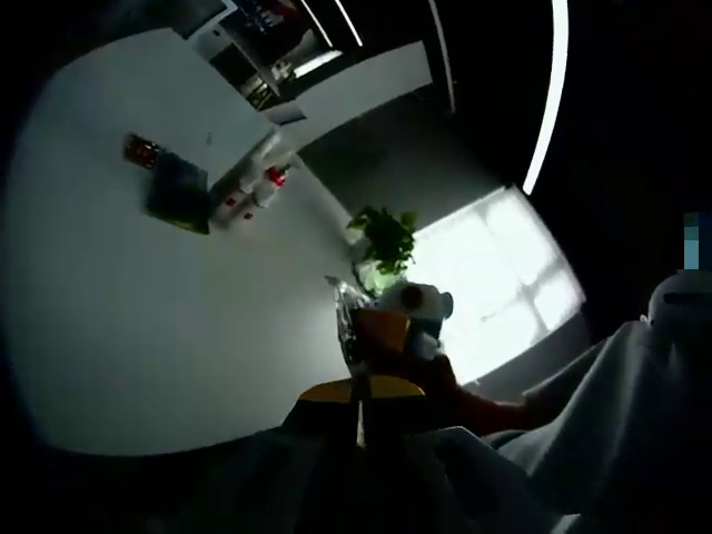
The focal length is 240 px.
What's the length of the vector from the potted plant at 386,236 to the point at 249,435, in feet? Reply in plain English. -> Looks like 4 feet.
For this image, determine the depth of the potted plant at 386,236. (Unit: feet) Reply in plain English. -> Its depth is about 4 feet.
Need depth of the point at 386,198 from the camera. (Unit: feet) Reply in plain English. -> 10 feet from the camera.
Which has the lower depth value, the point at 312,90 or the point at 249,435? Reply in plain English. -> The point at 249,435, by the look of it.
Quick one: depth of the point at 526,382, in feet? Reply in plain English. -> 6 feet, roughly.
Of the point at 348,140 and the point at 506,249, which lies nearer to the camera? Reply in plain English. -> The point at 506,249.
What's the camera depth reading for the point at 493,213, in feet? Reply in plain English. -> About 8 feet from the camera.
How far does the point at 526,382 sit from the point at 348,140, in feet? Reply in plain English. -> approx 13 feet
